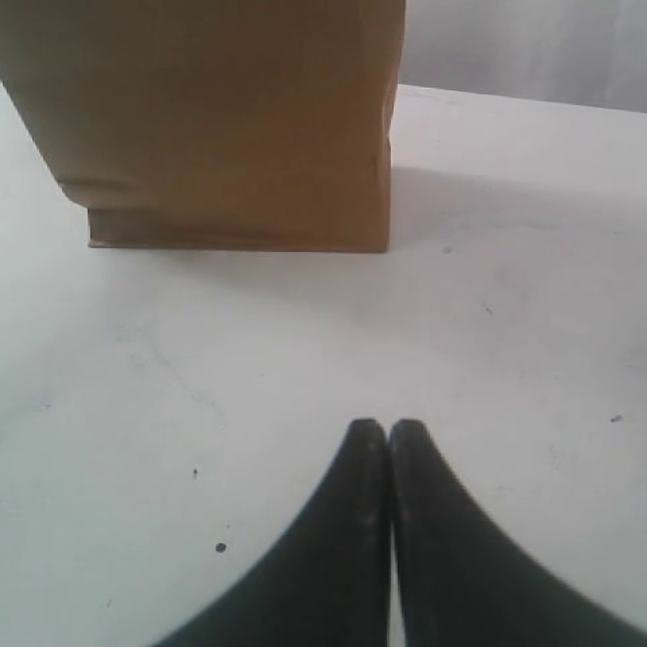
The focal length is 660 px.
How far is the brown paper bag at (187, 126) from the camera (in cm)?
41.1
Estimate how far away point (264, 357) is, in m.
0.380
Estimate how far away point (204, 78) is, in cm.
38.2
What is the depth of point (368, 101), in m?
0.394
